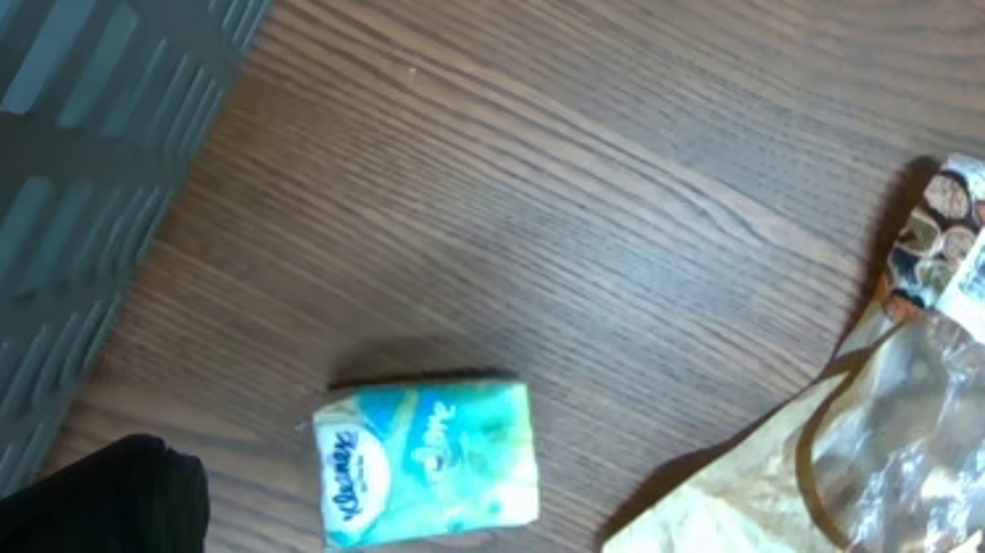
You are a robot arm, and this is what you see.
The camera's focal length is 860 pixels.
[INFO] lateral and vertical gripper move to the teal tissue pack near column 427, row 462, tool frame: left by 57 millimetres and down by 146 millimetres
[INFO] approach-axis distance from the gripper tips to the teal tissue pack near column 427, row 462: 155 millimetres
